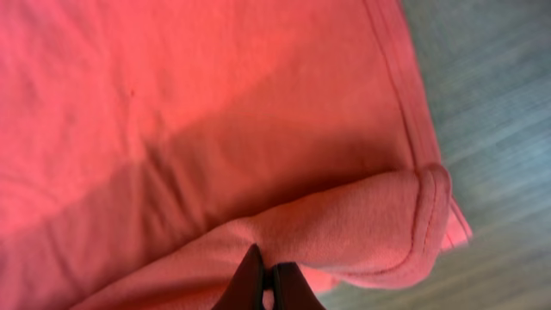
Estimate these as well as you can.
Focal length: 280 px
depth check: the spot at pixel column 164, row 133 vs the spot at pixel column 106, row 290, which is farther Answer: The spot at pixel column 106, row 290 is further away.
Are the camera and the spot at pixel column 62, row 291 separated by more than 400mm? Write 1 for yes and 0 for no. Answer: 0
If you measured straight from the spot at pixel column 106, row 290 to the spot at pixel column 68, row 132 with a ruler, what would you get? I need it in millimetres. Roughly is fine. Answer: 127mm or so.
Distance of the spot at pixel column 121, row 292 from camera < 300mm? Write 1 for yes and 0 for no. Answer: 1
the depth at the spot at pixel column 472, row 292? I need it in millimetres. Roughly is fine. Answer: Around 183mm.
